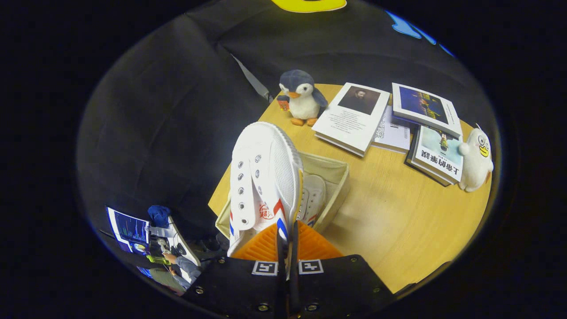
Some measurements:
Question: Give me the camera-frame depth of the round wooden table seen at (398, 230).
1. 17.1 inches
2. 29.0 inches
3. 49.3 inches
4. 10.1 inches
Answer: 4. 10.1 inches

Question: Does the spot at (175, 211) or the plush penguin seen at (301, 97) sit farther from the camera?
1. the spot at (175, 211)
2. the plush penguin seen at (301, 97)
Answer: 1. the spot at (175, 211)

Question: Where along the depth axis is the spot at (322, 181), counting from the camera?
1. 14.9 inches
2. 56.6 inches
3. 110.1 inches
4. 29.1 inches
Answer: 1. 14.9 inches

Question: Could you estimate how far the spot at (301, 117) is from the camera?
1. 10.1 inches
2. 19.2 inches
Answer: 2. 19.2 inches

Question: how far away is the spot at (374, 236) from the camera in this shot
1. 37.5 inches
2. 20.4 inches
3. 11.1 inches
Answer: 3. 11.1 inches

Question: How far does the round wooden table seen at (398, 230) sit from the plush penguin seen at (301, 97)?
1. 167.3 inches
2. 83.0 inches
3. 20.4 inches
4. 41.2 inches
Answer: 3. 20.4 inches

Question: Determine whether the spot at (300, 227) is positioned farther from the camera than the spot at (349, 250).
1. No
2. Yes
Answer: 1. No

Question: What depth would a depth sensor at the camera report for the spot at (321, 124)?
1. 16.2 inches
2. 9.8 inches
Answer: 1. 16.2 inches

